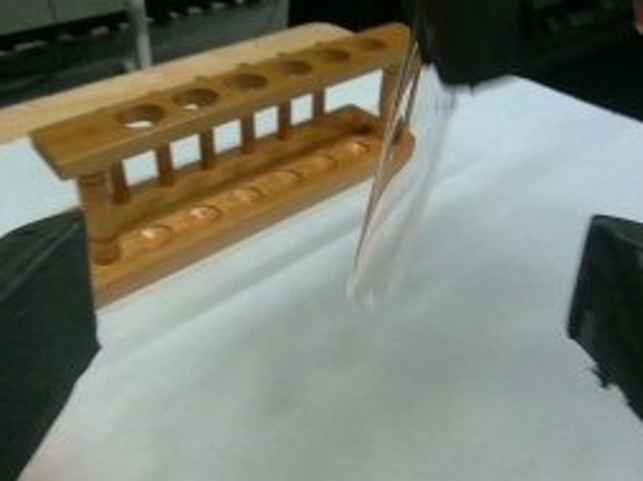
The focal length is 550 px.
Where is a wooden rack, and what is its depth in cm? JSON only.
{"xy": [163, 221], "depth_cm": 30.4}
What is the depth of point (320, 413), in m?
0.230
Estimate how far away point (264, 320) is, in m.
0.269
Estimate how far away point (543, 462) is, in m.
0.215
